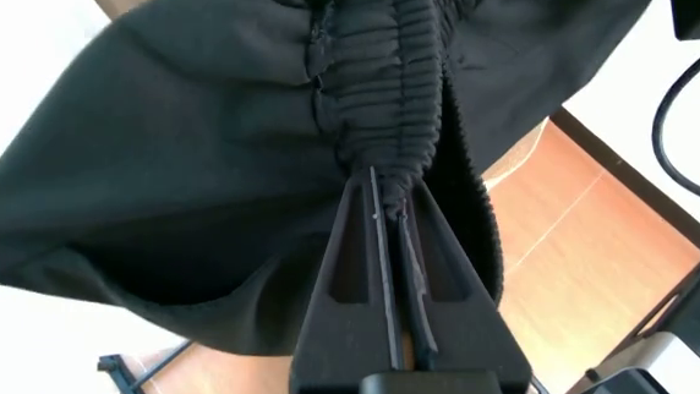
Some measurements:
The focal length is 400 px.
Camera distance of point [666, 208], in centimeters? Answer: Somewhere near 141 cm.
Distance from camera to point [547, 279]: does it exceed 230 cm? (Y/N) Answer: N
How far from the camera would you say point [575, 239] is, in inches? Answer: Looks like 55 in.
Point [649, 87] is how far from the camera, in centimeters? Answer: Maybe 123 cm.
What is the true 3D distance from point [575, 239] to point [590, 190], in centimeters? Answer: It's about 22 cm.
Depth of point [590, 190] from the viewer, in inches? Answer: The camera is 59 in from point [590, 190].
